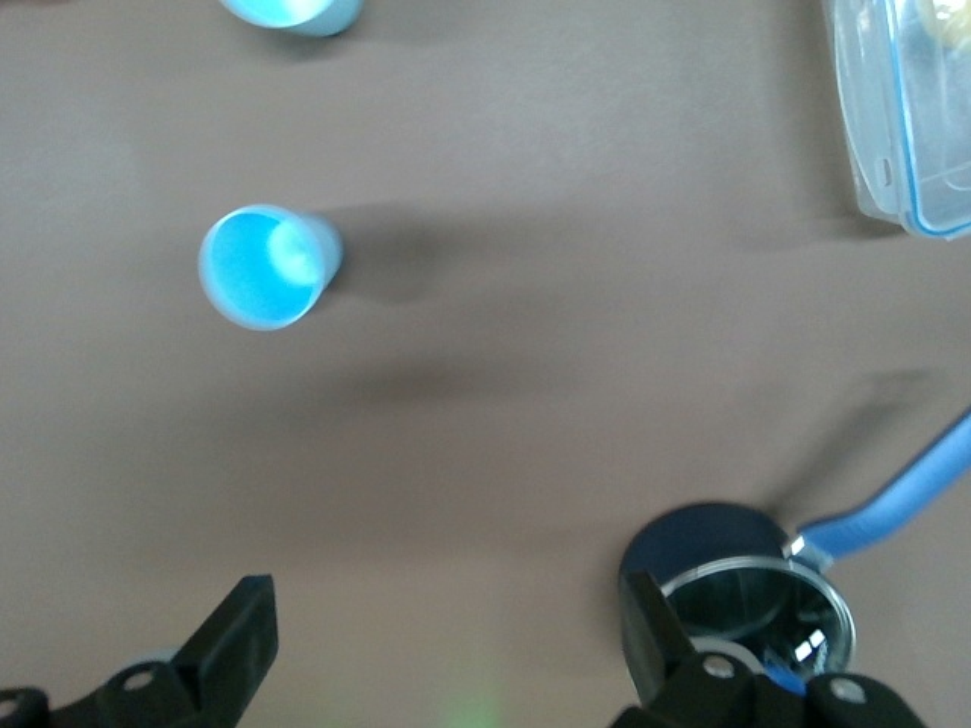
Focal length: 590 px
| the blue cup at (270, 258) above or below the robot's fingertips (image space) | above |
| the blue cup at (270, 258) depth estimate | 17.5 inches |
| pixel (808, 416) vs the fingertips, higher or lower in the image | higher |
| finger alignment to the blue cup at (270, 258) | left: 6.0 inches, up: 4.3 inches |
